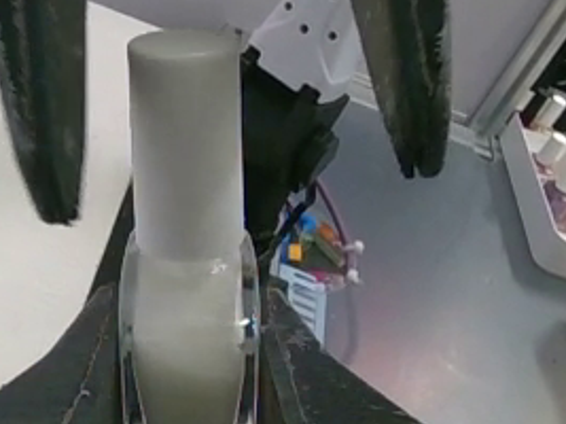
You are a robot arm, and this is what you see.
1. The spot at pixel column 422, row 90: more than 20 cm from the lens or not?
Nope
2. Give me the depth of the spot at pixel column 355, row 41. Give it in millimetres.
510 mm
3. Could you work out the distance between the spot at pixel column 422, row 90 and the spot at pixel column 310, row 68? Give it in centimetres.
42.8 cm
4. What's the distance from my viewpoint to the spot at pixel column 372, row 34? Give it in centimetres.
11.1 cm
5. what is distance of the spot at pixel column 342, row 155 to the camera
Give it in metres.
0.787 m
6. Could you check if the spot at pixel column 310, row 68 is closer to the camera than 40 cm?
Nope
